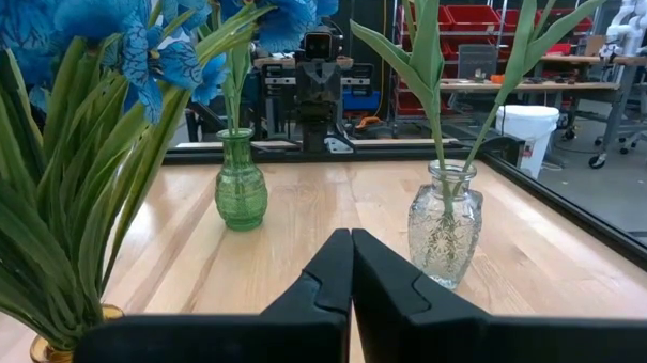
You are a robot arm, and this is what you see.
The camera sees the point at (620,45) at a depth of 115 in.
Between the point at (32,234) and the point at (478,95), the lens is nearest to the point at (32,234).
The point at (498,223) appears at a camera distance of 19 in.
The picture puts the point at (519,130) at a depth of 102 in.
The point at (519,130) lies at a distance from the point at (620,45) of about 53 in.
The camera sees the point at (34,258) at a depth of 4 in.
Along the camera's viewing axis, the point at (295,160) is 29 in out.
The point at (295,160) lies at a distance from the point at (478,95) of about 128 in.
